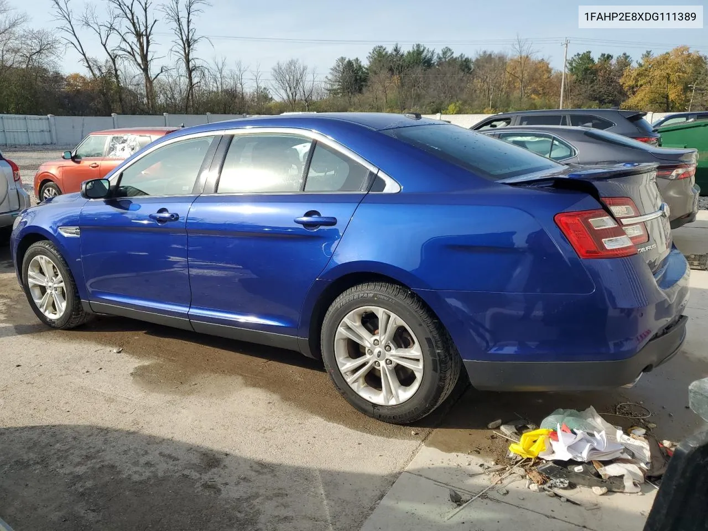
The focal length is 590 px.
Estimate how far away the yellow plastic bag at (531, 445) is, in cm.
288.3
